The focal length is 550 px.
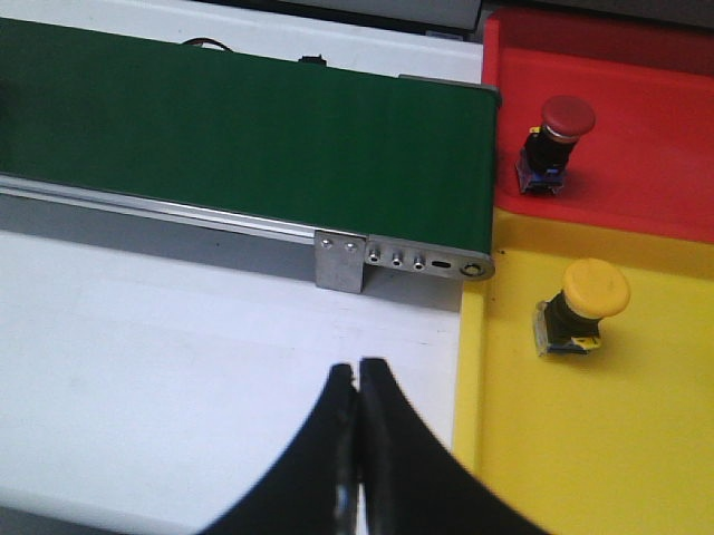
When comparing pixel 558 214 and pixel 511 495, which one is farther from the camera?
pixel 558 214

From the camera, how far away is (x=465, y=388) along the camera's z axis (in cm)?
33.8

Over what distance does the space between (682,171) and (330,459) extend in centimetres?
49.5

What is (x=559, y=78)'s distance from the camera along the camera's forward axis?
53.4 cm

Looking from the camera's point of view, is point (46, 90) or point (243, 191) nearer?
point (243, 191)

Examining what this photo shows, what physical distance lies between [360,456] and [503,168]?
409 millimetres

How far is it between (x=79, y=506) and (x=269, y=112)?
27.6cm

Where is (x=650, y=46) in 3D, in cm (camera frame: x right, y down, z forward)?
(28.4, -19.9, 52.9)

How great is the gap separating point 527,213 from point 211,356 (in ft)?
0.803

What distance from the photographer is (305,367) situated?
36.6 centimetres

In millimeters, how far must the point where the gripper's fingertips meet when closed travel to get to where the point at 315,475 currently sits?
45

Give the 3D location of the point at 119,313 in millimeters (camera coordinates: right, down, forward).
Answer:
(-161, 41, 383)

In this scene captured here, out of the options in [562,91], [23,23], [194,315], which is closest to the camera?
[194,315]

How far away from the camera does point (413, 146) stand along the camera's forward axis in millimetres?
383

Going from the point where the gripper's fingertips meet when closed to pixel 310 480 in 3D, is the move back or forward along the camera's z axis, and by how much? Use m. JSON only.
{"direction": "back", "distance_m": 0.045}

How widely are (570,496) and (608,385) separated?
7.9 centimetres

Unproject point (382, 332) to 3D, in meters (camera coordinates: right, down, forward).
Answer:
(0.020, 0.054, 0.383)

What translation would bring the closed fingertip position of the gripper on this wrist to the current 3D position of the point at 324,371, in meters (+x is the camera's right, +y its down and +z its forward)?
(-0.022, 0.046, 0.249)

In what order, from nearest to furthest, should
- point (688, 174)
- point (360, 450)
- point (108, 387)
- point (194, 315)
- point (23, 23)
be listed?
point (360, 450) < point (108, 387) < point (194, 315) < point (23, 23) < point (688, 174)

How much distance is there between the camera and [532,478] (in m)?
0.331

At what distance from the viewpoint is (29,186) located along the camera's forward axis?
14.04 inches

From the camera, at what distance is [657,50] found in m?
0.531

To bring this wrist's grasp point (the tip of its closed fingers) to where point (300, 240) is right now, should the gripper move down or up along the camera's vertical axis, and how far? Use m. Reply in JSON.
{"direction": "up", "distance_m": 0.041}

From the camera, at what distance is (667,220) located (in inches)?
17.32

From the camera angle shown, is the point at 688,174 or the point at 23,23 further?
the point at 688,174

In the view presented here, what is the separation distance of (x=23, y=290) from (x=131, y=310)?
79mm

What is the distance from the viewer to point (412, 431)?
0.083 m
